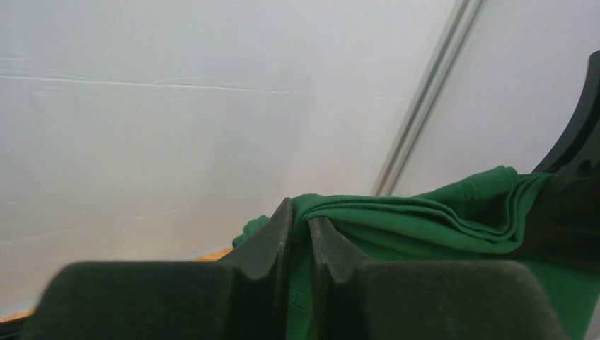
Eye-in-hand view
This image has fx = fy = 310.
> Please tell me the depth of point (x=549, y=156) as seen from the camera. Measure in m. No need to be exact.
0.17 metres.
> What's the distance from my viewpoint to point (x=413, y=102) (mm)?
525 millimetres.
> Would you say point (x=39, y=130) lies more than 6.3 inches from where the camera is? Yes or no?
Yes.
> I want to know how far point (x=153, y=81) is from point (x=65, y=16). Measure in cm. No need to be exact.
7 centimetres.
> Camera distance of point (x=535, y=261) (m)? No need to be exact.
0.17 metres.
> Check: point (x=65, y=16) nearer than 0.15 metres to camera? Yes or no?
No.
